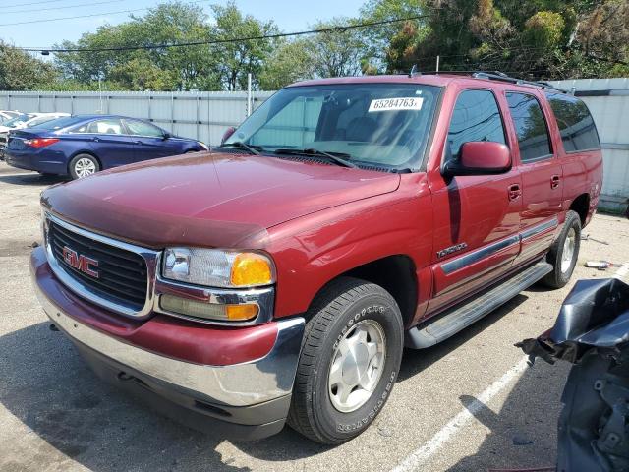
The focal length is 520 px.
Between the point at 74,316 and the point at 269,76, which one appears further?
the point at 269,76

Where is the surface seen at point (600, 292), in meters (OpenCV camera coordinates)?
(1.15, 0.23, 2.10)

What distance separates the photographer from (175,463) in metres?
2.62

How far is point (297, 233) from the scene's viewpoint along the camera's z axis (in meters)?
2.28

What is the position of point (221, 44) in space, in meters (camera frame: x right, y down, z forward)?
(-10.95, -22.55, 61.59)

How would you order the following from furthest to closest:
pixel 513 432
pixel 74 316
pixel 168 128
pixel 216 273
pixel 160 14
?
pixel 160 14 > pixel 168 128 > pixel 513 432 > pixel 74 316 > pixel 216 273

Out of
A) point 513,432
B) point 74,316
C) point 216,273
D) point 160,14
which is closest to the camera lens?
point 216,273

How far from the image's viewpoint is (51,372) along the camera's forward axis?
11.3 ft

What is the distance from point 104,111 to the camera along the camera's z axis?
23.3 meters

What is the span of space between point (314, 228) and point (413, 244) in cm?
80

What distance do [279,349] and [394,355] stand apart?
0.98m

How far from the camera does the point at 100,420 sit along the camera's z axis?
2957 millimetres

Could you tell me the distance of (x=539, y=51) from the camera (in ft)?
72.4

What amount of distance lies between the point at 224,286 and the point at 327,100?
2.15 meters

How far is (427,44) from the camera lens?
26062 mm

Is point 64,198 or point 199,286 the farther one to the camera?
point 64,198

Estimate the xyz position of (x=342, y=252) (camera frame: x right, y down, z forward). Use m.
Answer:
(0.13, 0.08, 2.47)

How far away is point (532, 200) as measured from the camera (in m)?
4.20

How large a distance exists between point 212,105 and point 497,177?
16.3 m

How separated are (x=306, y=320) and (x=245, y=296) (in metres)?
0.40

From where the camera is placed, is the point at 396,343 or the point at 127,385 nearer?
the point at 127,385

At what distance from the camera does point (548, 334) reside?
2.04m

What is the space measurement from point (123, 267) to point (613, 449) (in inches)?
82.4
